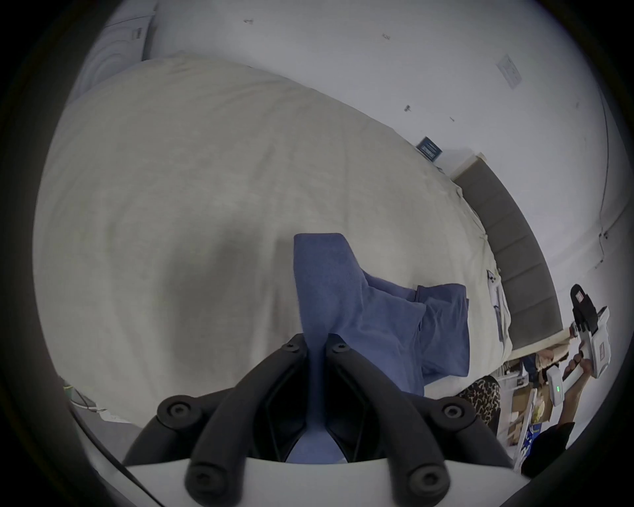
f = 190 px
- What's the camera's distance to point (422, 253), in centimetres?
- 37.4 centimetres
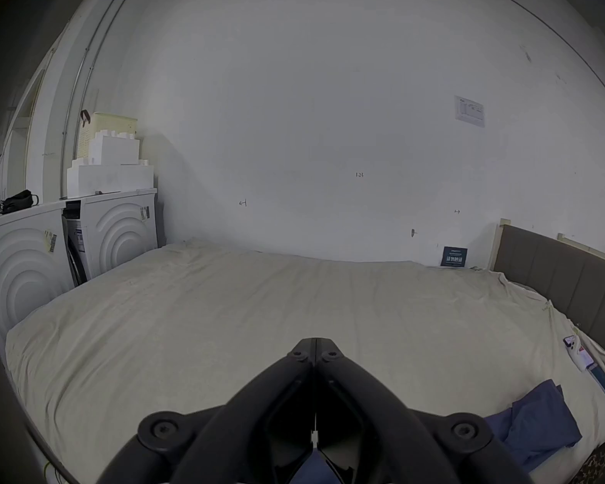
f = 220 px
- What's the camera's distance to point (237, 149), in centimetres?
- 117.0 centimetres
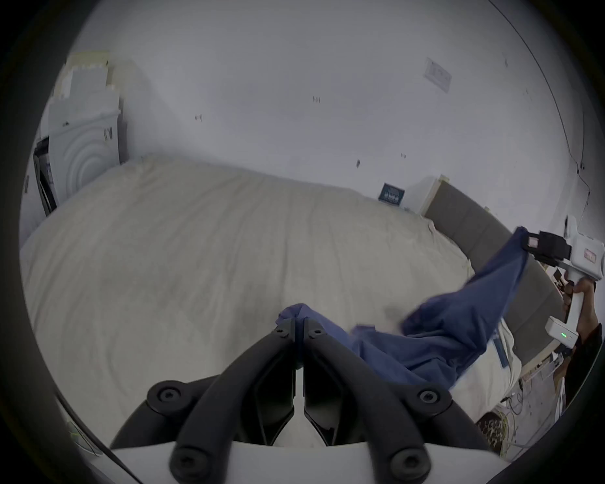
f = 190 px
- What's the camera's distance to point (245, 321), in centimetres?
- 31.2 centimetres
